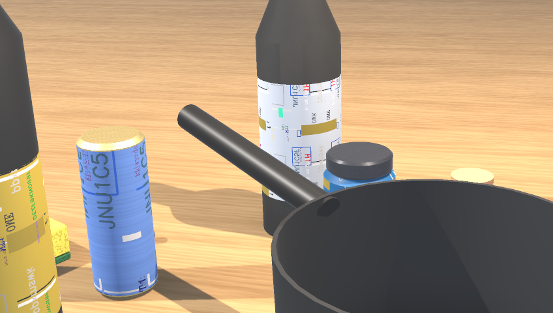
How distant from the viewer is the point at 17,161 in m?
0.493

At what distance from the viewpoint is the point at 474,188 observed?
550 millimetres

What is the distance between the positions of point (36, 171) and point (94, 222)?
0.116 metres

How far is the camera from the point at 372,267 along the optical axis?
0.575m

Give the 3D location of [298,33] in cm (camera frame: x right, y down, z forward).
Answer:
(1.8, -10.4, 66.7)

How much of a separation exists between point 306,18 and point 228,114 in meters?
0.463

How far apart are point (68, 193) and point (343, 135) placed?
355mm

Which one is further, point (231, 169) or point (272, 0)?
point (231, 169)

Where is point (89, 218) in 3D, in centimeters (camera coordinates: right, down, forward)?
(-14.8, 4.9, 62.4)

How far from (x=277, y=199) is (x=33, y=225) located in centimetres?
26.4

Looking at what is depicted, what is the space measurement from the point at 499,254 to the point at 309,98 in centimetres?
21.8

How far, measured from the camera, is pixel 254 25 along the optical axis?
1747mm

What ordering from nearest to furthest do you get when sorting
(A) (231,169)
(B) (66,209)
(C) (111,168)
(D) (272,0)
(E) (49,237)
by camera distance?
(E) (49,237), (C) (111,168), (D) (272,0), (B) (66,209), (A) (231,169)

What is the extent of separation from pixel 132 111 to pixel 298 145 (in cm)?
50.7

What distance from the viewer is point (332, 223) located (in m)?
0.547

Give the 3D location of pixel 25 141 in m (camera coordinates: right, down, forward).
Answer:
(-0.158, -0.009, 0.498)

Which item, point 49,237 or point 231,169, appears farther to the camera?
point 231,169

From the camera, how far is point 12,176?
0.491 metres

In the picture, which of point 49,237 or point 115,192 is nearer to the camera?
point 49,237

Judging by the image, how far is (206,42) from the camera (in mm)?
1587

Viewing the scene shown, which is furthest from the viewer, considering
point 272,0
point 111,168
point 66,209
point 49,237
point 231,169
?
point 231,169

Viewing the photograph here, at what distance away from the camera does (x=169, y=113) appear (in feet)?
3.710

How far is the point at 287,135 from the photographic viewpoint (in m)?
0.697
